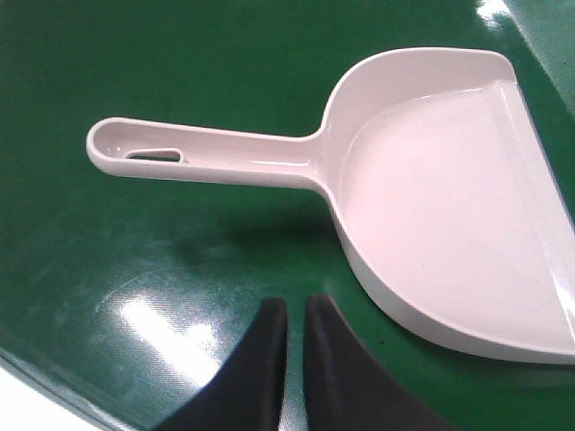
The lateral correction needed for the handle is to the left.
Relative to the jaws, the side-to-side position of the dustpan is 10 centimetres right.
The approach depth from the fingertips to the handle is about 15 centimetres.
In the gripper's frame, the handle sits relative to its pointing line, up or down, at 1 centimetre up.
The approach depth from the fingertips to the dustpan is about 23 centimetres.
